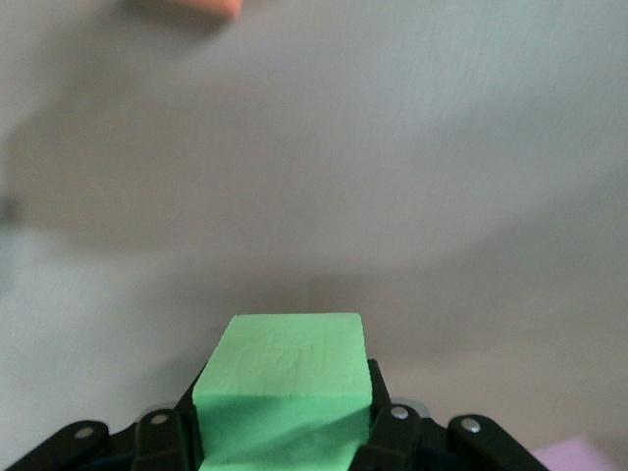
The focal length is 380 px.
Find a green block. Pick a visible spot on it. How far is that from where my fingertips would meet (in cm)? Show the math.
Where the fingertips would meet: pixel (291, 375), depth ≈ 16.4 cm
Green block: pixel (282, 396), depth ≈ 11.7 cm
Forward = object depth − fingertip depth = 11.7 − 16.4 = -4.7 cm
Right of the fingertips ≈ 0.0 cm
Down from the fingertips ≈ -1.0 cm
Distance = √(forward² + right² + down²) = √((-4.7)² + 0.0² + (-1.0)²) = 4.8 cm
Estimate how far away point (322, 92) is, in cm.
22.2
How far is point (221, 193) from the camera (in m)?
0.236
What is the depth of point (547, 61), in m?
0.210
